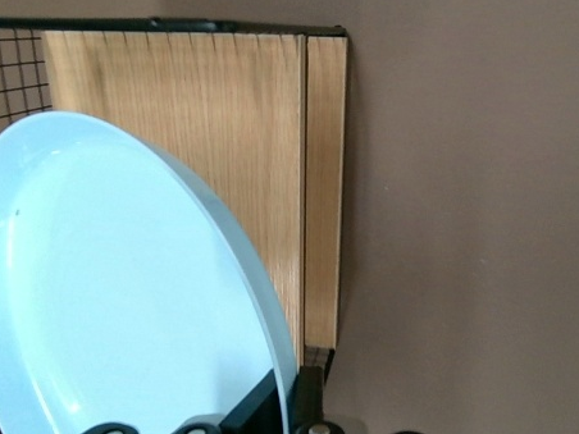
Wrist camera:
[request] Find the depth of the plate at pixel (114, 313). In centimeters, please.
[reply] 19.6 cm
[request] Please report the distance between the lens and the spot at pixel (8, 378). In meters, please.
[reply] 0.220 m
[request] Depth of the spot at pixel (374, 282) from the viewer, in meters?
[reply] 0.460 m
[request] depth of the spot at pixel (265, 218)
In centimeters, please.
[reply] 28.7 cm
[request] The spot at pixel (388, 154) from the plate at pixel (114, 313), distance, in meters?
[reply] 0.282 m
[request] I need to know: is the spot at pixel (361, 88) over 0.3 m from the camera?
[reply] yep
